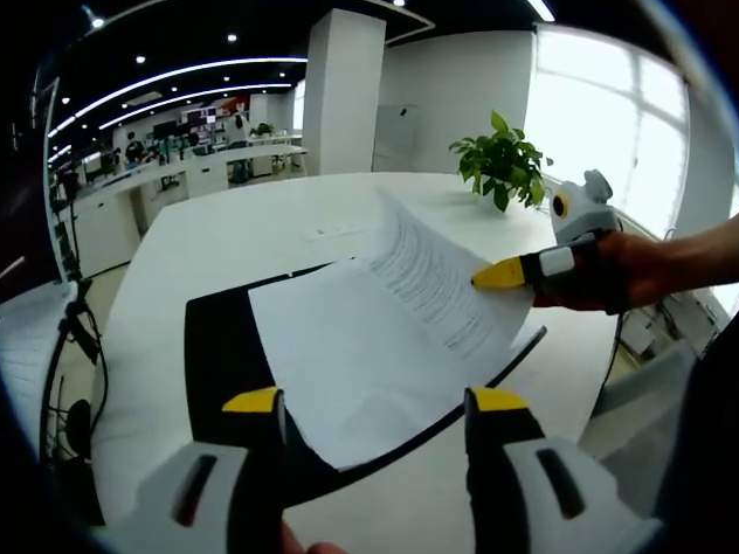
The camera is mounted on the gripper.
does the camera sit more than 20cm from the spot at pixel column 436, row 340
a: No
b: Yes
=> b
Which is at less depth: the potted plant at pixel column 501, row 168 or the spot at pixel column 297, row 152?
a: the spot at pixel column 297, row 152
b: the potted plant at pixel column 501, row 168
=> b
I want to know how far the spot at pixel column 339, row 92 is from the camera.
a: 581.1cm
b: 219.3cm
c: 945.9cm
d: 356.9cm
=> b
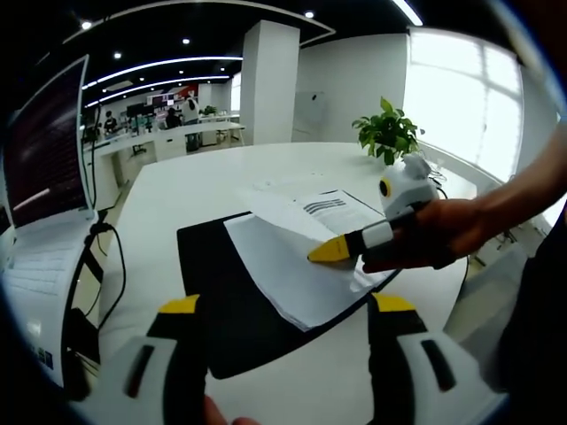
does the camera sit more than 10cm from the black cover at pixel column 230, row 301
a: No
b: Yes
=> b
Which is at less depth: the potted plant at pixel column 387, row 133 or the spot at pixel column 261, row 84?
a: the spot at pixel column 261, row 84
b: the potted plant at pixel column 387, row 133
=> b
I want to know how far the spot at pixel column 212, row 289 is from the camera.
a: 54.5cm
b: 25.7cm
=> b
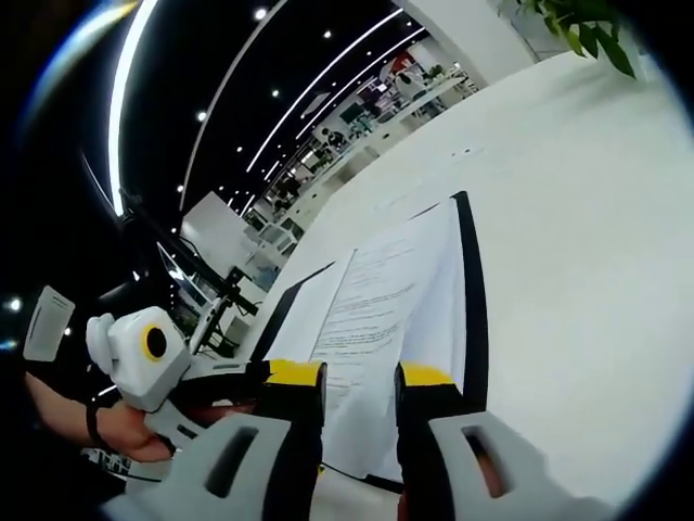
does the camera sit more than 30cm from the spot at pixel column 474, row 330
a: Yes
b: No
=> b
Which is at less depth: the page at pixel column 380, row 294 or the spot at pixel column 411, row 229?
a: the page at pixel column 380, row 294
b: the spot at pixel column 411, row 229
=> a
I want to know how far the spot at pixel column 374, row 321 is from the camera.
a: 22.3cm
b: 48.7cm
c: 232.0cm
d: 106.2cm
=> a
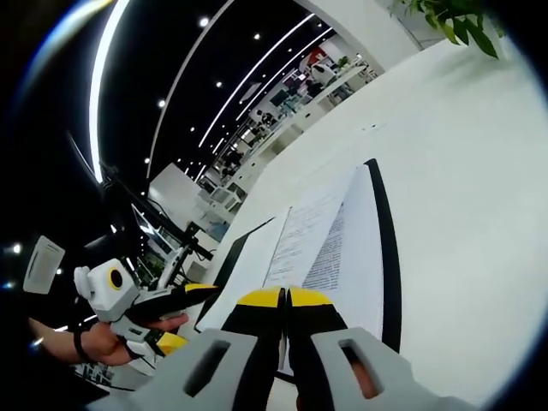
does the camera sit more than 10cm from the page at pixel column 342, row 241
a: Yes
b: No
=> a
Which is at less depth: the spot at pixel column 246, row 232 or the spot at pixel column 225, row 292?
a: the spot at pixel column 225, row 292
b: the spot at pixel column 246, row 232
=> a
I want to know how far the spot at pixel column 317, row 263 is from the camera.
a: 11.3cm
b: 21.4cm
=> b
